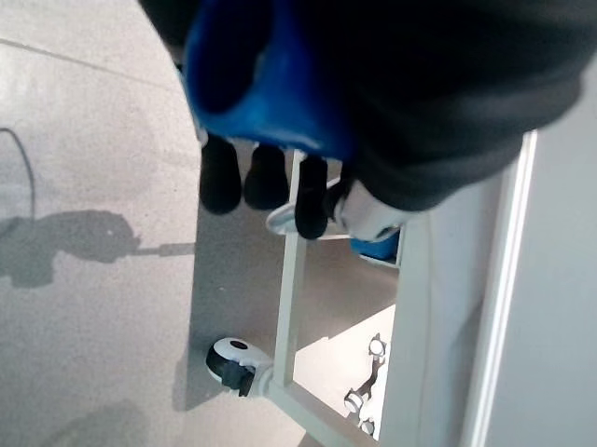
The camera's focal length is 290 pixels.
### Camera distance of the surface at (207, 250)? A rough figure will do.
59 centimetres

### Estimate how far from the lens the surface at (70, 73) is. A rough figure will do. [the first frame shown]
43 centimetres

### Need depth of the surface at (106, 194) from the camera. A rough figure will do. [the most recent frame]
47 centimetres

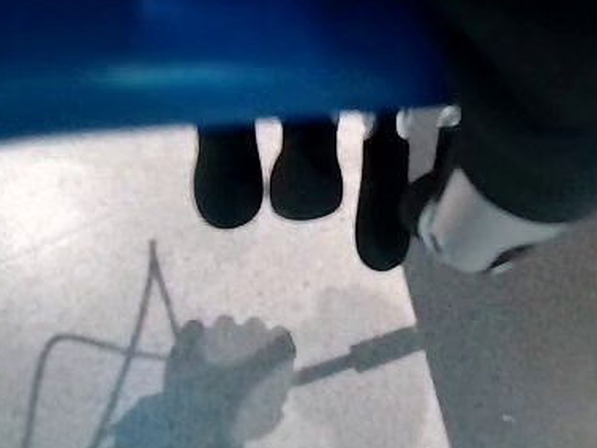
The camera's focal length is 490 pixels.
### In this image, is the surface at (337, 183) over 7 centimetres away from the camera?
yes

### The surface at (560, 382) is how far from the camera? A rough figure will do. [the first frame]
19 centimetres

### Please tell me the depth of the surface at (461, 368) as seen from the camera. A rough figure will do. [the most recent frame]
41 centimetres

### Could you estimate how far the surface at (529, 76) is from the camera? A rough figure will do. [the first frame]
5 centimetres

